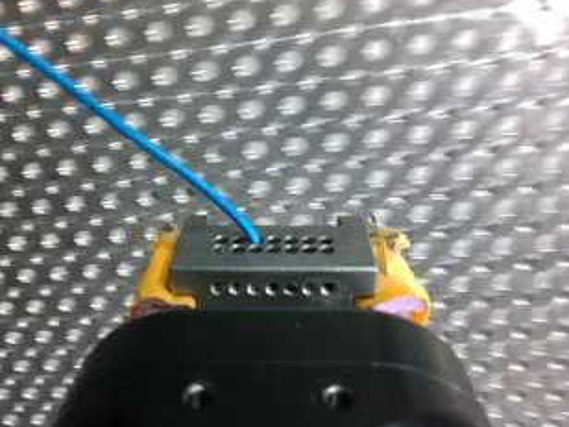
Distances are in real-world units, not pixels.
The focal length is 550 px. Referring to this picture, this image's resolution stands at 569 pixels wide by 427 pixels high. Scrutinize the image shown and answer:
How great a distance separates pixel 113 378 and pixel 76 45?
23.0cm

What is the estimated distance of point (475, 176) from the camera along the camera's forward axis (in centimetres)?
26.9

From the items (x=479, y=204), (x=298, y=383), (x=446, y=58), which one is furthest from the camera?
(x=479, y=204)

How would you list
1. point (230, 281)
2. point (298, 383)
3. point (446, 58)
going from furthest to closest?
1. point (446, 58)
2. point (230, 281)
3. point (298, 383)

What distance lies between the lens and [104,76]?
27.1cm

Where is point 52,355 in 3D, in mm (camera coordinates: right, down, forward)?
(-142, 87, 335)

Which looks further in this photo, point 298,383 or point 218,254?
point 218,254

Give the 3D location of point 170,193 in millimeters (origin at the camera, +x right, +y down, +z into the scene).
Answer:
(-60, -11, 289)

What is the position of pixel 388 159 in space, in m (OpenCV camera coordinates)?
(0.051, -0.026, 0.271)

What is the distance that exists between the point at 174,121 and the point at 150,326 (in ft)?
0.667

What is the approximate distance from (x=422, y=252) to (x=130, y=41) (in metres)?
0.178

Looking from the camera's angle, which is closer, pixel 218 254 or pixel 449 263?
pixel 218 254

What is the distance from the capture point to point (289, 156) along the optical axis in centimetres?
27.6

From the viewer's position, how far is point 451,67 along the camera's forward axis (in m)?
0.253

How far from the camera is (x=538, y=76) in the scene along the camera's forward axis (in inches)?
9.86

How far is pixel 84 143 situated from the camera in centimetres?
28.5

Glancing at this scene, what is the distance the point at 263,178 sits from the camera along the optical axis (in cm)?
28.1

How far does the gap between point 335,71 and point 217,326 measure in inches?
7.69

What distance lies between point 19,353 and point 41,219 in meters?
0.095

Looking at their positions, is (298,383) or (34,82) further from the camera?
(34,82)

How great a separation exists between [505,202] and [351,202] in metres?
0.074

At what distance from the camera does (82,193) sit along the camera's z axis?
0.968ft

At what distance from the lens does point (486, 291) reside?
29.0 cm
